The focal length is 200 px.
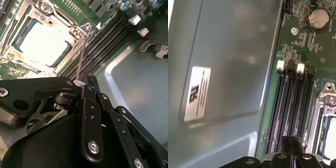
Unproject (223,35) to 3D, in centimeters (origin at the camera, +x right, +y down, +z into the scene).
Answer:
(-1.7, -3.0, 12.8)

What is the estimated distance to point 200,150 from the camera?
13.0 centimetres

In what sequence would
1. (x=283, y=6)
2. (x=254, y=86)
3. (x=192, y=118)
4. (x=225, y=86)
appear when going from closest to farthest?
(x=192, y=118) < (x=225, y=86) < (x=254, y=86) < (x=283, y=6)

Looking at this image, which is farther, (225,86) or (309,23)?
(309,23)

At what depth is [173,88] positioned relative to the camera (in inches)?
3.90

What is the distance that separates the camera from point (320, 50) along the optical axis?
0.195m

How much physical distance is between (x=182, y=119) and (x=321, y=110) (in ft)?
0.428

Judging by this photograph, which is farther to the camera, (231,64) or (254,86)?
(254,86)

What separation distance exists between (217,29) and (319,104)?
0.402 feet

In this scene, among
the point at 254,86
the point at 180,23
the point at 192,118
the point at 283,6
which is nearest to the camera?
the point at 180,23

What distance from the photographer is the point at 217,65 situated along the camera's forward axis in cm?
12.9

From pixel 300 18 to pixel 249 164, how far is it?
0.515ft

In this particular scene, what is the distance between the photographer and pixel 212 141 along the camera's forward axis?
0.461ft

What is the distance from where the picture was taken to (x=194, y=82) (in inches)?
4.37

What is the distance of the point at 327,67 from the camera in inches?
7.55

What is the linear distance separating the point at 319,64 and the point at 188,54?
13.5 cm

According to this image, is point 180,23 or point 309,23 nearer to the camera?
point 180,23

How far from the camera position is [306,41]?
0.660ft

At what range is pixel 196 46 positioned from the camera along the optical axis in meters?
0.107

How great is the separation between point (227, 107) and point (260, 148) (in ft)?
0.283

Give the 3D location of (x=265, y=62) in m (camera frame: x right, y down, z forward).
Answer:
(0.013, -0.022, 0.201)

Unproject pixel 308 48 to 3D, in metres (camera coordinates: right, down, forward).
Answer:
(0.058, -0.036, 0.200)

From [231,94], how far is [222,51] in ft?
0.119
